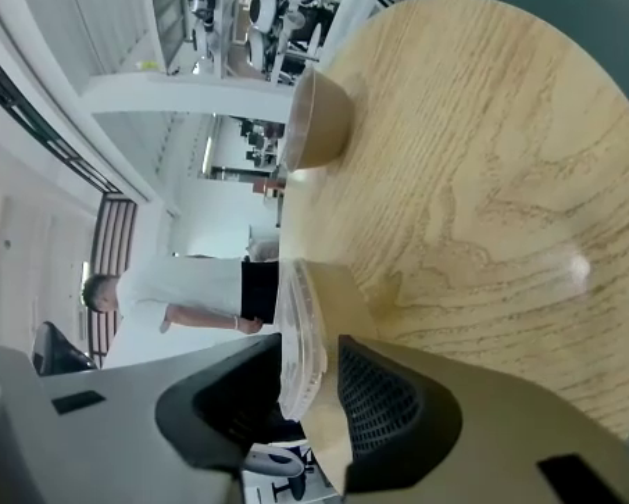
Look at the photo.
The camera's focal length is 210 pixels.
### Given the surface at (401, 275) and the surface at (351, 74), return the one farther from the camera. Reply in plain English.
The surface at (351, 74) is deeper.

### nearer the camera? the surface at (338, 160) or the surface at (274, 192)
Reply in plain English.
It's the surface at (338, 160).

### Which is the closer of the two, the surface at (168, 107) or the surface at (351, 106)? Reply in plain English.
I'd say the surface at (351, 106).

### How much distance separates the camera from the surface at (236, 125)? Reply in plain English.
Looks like 6.714 m.

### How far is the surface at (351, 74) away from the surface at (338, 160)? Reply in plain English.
My estimate is 0.101 m.

